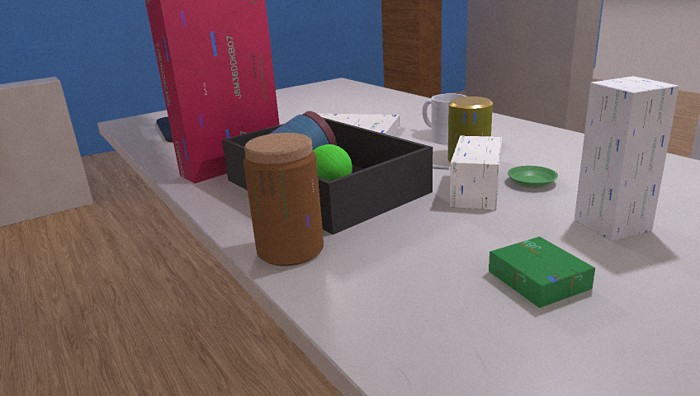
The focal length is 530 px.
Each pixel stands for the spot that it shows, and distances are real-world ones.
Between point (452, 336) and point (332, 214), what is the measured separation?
0.851 ft

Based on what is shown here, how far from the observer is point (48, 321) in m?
1.985

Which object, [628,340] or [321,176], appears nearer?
[628,340]

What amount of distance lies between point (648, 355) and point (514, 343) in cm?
11.4

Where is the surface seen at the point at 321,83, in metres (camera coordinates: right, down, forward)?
(-0.090, -0.362, 1.687)

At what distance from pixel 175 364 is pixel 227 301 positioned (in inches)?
14.06

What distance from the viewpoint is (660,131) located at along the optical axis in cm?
62.5

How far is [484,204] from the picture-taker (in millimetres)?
767

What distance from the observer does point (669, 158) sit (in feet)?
2.995

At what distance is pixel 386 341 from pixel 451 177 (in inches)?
12.64

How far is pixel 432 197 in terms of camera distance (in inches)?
32.32

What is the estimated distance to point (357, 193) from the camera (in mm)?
734

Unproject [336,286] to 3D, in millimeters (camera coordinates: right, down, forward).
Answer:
(-16, 101, 607)

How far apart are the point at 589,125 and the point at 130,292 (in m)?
1.941

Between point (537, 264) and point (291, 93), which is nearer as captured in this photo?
point (537, 264)

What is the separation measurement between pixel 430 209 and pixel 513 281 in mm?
226

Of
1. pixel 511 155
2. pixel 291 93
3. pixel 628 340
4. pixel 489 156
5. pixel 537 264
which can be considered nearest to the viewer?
pixel 628 340

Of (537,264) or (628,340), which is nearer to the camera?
(628,340)

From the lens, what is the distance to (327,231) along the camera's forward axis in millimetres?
735

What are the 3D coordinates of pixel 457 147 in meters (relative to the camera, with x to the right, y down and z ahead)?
(0.165, -0.078, 0.815)

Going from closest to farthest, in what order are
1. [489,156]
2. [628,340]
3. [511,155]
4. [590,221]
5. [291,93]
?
1. [628,340]
2. [590,221]
3. [489,156]
4. [511,155]
5. [291,93]

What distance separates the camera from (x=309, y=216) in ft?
2.095

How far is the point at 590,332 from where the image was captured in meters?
0.509
